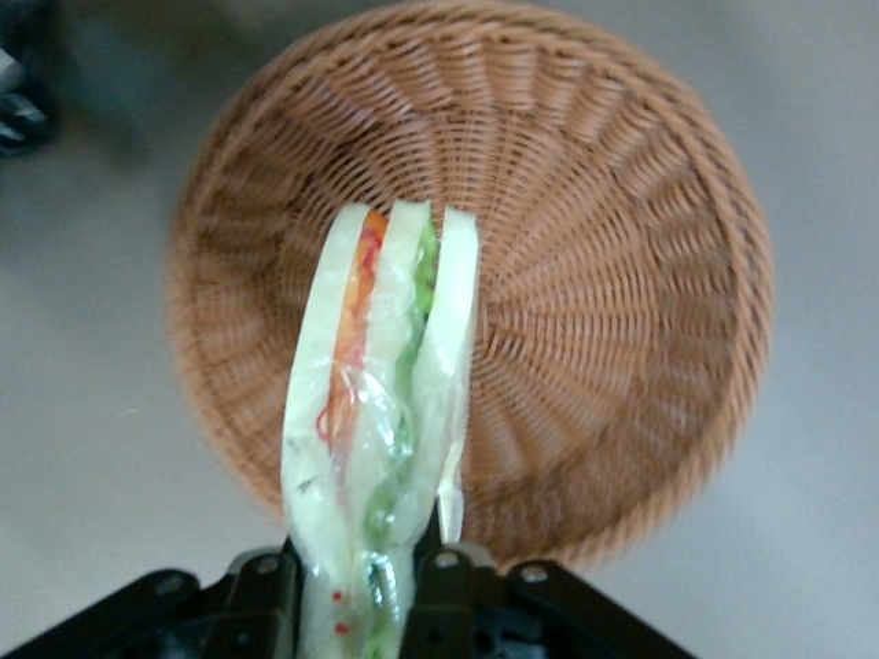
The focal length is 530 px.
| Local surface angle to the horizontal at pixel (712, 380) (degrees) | 62 degrees |
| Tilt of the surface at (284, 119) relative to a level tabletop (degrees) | 54 degrees |
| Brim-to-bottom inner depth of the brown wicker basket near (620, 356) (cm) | 4.4cm |
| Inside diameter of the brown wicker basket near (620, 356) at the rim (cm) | 26.8cm |
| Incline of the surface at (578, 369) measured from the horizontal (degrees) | 2 degrees |
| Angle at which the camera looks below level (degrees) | 72 degrees |
